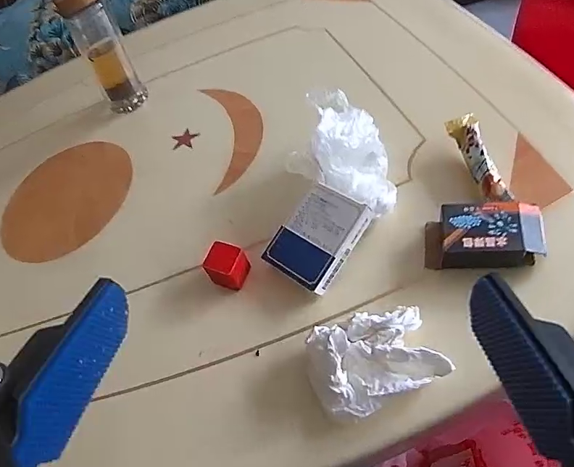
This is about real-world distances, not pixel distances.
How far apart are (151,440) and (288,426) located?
4.52 inches

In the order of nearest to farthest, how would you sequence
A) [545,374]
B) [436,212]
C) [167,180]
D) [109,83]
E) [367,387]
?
1. [545,374]
2. [367,387]
3. [436,212]
4. [167,180]
5. [109,83]

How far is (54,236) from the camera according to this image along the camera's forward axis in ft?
1.59

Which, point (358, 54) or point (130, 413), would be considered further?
point (358, 54)

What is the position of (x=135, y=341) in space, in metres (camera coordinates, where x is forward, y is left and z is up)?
(0.388, 0.138, -0.103)

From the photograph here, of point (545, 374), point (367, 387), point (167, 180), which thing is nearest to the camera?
point (545, 374)

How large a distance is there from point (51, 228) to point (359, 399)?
1.325 feet

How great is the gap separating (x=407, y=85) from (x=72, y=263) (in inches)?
17.58

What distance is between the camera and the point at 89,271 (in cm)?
44.5

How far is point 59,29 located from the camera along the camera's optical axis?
40.23 inches

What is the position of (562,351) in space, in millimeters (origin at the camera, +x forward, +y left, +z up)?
(78, -56, -27)

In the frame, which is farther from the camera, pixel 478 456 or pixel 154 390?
pixel 478 456

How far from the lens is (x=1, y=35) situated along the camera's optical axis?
106.8 cm

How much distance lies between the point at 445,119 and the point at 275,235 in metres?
0.24

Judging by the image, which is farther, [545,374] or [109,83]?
[109,83]

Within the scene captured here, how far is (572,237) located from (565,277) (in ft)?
0.14

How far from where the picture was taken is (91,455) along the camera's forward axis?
0.33m

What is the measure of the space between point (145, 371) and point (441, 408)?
24.5 cm

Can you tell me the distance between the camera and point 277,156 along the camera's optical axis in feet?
1.59

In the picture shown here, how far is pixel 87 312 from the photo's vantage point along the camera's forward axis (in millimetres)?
97

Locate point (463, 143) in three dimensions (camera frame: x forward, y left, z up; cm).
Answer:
(41.3, -17.6, 8.6)

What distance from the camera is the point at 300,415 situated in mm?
325

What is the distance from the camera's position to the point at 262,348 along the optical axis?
36.3 cm
